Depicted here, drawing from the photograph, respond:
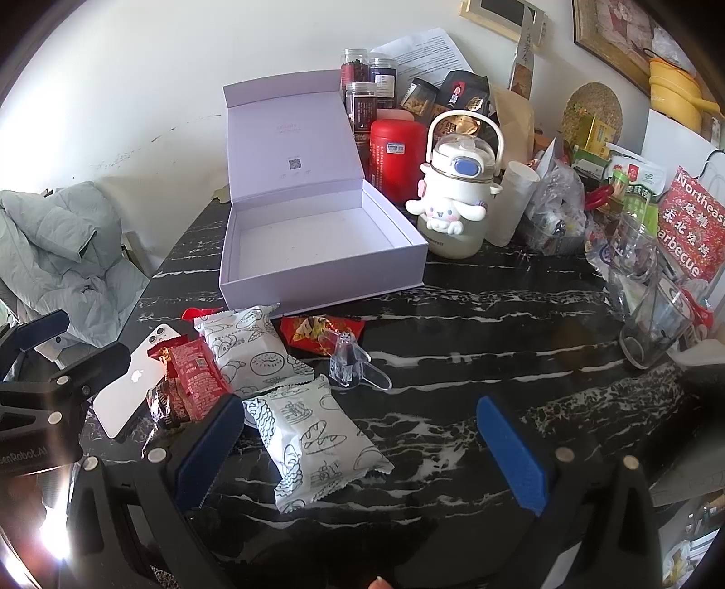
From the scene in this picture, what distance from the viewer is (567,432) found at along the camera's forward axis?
19.2 centimetres

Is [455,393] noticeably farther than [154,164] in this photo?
No

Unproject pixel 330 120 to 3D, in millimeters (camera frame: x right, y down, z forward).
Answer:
(-55, -354, 418)

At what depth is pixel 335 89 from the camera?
0.421 metres

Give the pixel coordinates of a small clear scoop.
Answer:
(351, 363)

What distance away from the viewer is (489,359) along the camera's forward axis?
0.836ft

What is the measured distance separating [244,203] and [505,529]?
51.5 cm

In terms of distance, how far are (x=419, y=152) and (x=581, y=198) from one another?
0.285 metres

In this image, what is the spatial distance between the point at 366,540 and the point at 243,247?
0.396 m

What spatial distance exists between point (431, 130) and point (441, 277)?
0.186 metres

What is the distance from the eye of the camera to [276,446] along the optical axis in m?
0.156

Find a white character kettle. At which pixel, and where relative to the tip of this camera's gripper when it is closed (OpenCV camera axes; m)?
(458, 200), offset (0.113, -0.168, 0.160)

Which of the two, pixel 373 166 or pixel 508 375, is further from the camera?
pixel 373 166

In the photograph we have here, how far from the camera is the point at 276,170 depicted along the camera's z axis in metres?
0.398

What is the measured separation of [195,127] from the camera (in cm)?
50.6

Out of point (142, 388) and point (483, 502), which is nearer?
point (483, 502)

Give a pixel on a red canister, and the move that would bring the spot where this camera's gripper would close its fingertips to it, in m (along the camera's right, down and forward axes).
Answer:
(397,159), offset (0.062, -0.299, 0.290)

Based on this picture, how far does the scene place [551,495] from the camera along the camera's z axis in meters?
0.048

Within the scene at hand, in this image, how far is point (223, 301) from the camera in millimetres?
313

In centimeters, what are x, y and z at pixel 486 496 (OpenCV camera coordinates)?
(9.8, 14.1, 16.5)
